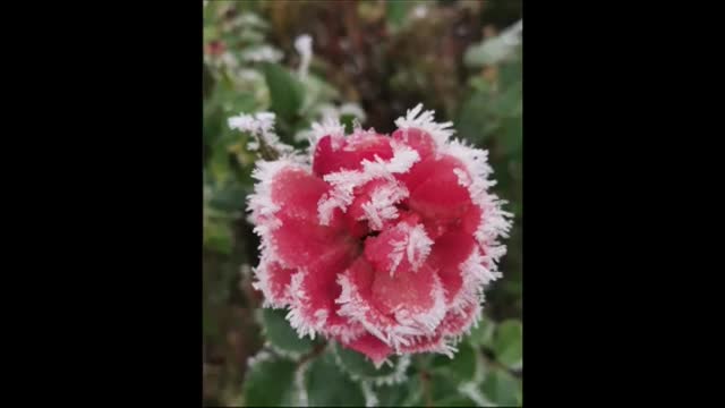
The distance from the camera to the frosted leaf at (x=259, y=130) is 334 millimetres.
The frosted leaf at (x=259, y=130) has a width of 12 millimetres.
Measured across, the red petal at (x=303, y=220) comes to 24 millimetres.
